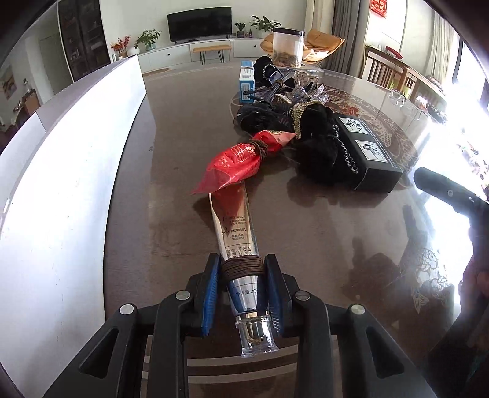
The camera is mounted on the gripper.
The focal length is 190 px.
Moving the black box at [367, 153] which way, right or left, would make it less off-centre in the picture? left
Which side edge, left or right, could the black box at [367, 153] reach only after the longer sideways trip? left
